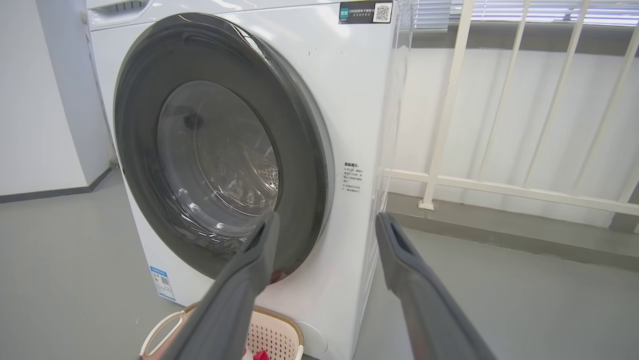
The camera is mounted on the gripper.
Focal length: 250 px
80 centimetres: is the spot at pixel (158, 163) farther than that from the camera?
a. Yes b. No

b. No

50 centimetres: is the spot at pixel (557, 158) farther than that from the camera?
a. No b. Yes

b. Yes

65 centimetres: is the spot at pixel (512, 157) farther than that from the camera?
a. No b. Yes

b. Yes

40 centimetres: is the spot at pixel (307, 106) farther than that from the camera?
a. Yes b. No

b. No

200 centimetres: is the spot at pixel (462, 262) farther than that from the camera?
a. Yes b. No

b. No

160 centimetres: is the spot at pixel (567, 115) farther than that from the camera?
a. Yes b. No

b. No

